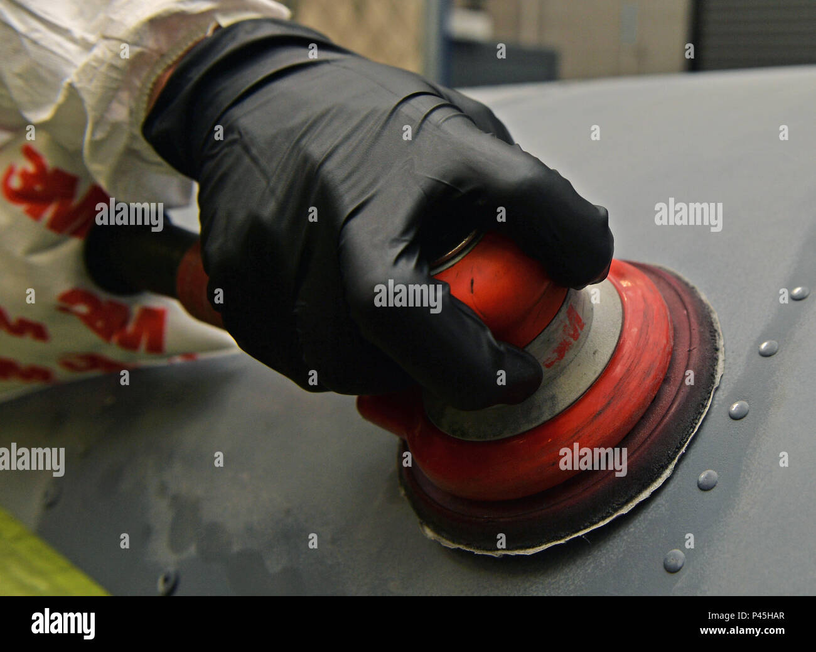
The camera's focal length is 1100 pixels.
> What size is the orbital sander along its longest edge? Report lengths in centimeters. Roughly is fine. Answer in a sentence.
The longest side of the orbital sander is approximately 24 cm.
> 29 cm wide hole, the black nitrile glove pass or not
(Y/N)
Y
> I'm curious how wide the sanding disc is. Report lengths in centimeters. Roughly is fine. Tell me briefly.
Edge to edge, the sanding disc spans 13 cm.
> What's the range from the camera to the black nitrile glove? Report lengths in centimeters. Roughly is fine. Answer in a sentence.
The distance from the camera to the black nitrile glove comes out to 39 cm.
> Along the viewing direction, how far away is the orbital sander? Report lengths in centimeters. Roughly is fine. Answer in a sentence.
The orbital sander has a depth from the camera of 42 cm.
